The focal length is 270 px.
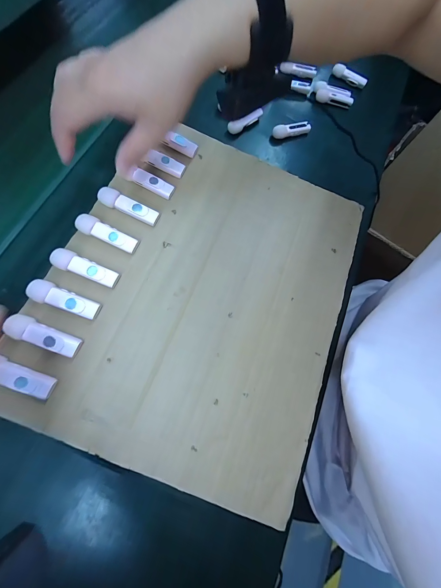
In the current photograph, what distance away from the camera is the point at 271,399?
11.08 inches

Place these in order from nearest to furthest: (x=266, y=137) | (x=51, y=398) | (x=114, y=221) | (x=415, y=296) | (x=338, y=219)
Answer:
(x=415, y=296) → (x=51, y=398) → (x=114, y=221) → (x=338, y=219) → (x=266, y=137)

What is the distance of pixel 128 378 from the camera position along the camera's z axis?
270mm

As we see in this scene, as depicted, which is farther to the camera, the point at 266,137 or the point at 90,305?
the point at 266,137

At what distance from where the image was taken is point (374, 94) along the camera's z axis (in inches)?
22.15

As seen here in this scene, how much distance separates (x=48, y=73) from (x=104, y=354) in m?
0.734

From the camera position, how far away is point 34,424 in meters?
0.253

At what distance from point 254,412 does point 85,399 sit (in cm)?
15.4

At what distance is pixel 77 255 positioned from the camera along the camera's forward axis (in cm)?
26.9

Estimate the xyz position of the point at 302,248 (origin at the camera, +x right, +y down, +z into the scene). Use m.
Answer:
(0.099, -0.057, 0.313)

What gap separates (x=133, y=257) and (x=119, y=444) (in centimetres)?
16.9

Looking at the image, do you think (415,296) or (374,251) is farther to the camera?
(374,251)

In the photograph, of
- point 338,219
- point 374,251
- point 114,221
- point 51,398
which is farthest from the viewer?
point 374,251

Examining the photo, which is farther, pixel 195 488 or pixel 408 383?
pixel 195 488

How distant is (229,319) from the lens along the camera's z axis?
0.290 m

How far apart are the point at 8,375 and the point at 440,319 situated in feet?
1.141

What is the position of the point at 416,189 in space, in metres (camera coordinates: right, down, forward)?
(0.496, -0.265, 0.622)

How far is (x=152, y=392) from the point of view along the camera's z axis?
270 mm

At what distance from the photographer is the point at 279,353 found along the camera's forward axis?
29.1 cm

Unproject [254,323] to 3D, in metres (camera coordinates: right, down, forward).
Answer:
(0.037, 0.028, 0.293)

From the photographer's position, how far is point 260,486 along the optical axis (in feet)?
0.879

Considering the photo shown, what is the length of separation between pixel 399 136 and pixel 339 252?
616 mm

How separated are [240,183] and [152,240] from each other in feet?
0.421
